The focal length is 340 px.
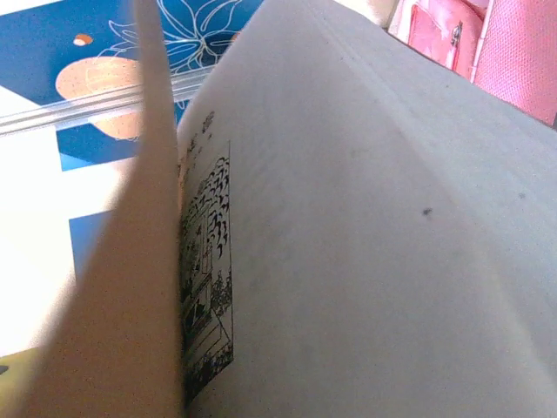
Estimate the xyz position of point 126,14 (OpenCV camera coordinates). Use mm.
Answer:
(-231, -300, 524)

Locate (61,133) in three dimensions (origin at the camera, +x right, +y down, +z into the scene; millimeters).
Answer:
(-479, -165, 756)

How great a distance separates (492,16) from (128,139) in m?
0.70

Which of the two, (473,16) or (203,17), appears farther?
(203,17)

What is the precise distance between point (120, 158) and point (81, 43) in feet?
0.78

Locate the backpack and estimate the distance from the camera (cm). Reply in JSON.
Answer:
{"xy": [488, 43], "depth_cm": 21.5}

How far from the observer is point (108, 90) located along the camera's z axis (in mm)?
717

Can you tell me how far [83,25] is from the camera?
20.95 inches

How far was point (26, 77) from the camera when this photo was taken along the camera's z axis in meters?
0.63

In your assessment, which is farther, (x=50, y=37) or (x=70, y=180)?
(x=70, y=180)

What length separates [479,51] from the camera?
0.758ft

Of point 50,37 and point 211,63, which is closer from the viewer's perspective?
point 50,37

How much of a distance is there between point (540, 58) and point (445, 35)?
15.6cm

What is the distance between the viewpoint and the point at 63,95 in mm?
711

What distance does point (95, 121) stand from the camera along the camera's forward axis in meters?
0.75

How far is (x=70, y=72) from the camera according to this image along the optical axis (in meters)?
0.64

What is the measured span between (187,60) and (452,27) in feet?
1.72

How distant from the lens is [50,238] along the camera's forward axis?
741 mm
